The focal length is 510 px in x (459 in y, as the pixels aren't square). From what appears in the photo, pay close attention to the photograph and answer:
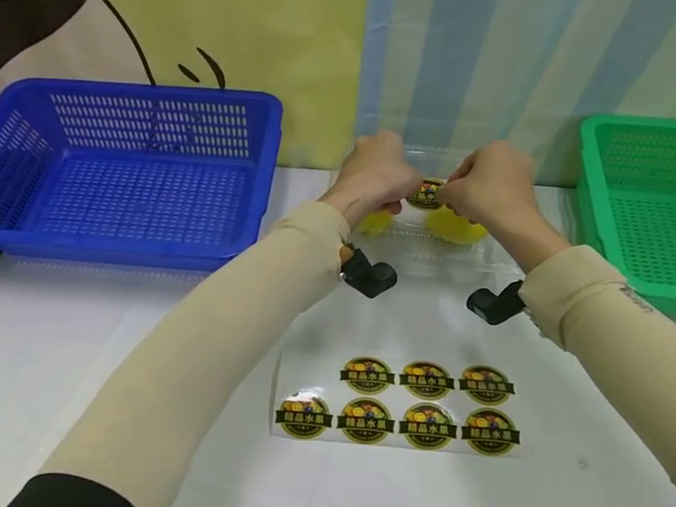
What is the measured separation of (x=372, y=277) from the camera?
42.4cm

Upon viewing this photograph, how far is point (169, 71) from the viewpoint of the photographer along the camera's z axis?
60.8 centimetres

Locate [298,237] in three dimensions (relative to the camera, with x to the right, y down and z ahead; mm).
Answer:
(-28, -13, 361)

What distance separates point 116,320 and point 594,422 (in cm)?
51.2

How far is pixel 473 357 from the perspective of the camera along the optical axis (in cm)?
54.2

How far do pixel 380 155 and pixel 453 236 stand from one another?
20.0cm

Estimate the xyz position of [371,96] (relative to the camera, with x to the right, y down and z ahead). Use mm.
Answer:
(37, -194, 581)

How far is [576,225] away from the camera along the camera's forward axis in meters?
0.655

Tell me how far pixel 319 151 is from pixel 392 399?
14.24 inches

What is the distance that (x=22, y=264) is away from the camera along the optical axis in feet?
1.896

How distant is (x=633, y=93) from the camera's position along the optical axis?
602 mm

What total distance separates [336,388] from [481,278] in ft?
0.758

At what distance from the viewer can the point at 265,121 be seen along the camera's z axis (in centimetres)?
60.6

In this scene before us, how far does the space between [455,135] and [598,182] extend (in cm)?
16.7

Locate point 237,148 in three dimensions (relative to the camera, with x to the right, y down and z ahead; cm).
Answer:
(-13.4, -15.6, 68.0)

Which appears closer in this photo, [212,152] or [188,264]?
[188,264]

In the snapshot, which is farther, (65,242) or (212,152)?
(212,152)

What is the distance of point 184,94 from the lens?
62.9 cm

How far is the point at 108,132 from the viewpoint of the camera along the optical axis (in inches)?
26.44

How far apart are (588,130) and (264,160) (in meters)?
0.372
